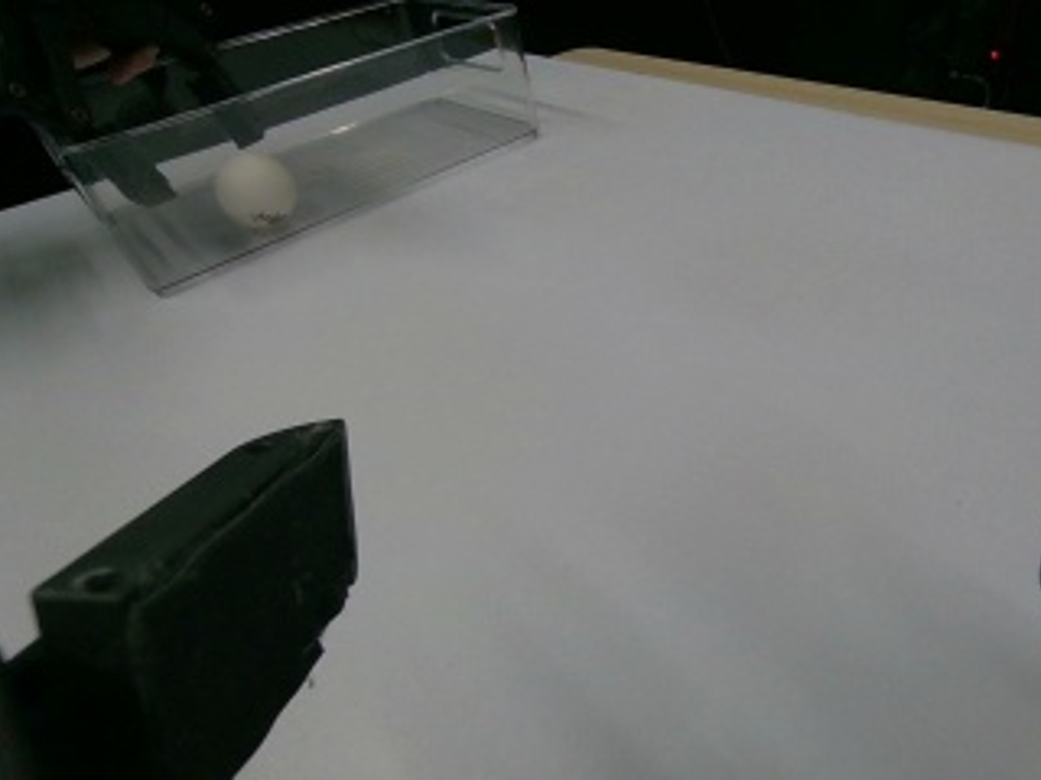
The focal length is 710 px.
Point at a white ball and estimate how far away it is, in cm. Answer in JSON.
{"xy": [255, 190], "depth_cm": 37.2}
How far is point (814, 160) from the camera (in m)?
0.394
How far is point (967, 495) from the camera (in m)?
0.202
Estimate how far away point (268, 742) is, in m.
0.167
